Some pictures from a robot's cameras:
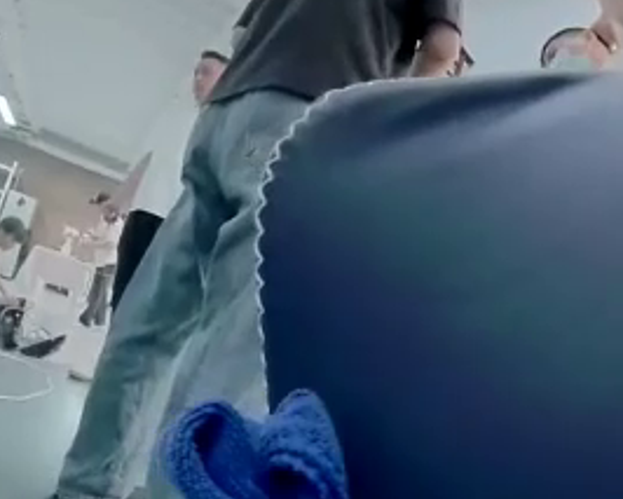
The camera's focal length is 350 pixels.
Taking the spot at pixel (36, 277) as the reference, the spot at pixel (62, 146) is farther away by 2.84 m.
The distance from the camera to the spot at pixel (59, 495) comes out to 0.50 m.
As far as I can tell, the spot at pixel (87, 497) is 0.51 m from the camera.
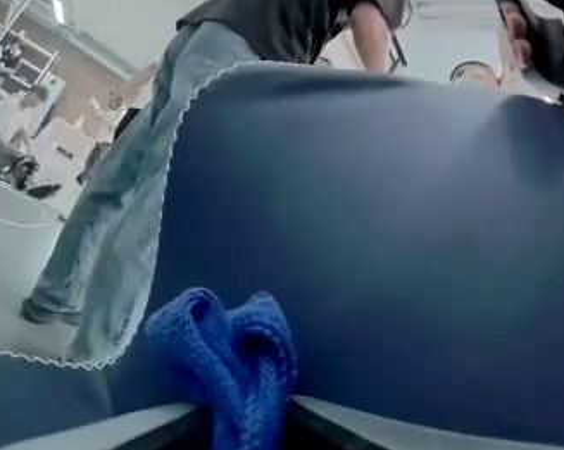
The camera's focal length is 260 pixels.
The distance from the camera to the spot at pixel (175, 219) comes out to 0.16 m.
